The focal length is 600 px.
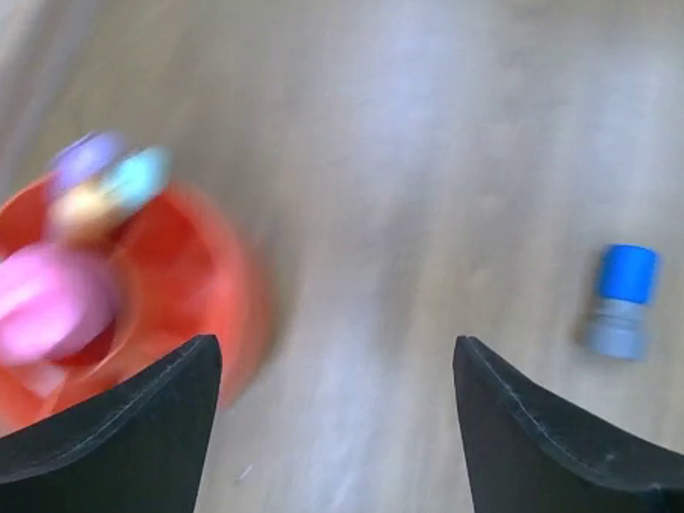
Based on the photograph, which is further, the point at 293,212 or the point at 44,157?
the point at 44,157

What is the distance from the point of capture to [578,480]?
6.5cm

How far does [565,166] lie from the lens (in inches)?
14.26

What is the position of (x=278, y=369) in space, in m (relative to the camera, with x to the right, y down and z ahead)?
(-0.041, 0.072, 0.381)

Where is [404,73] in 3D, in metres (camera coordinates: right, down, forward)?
(0.040, -0.115, 0.380)

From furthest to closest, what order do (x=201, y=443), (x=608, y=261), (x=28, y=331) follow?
(x=608, y=261)
(x=28, y=331)
(x=201, y=443)

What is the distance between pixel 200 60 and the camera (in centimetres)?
39.9

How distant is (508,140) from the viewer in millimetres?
368

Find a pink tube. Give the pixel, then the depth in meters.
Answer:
(34, 305), 0.237 meters

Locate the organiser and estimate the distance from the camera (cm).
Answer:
[197,302], 32.9 cm

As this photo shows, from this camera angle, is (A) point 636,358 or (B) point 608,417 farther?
(B) point 608,417

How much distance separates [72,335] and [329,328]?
16.7 centimetres

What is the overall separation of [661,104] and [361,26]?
0.191 metres

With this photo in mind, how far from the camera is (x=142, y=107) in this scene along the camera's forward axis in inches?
15.88

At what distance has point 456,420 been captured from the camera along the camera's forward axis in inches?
14.31

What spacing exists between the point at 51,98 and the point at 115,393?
36.6 centimetres

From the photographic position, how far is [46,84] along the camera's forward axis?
398 millimetres

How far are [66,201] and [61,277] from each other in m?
0.046

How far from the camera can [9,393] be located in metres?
0.302
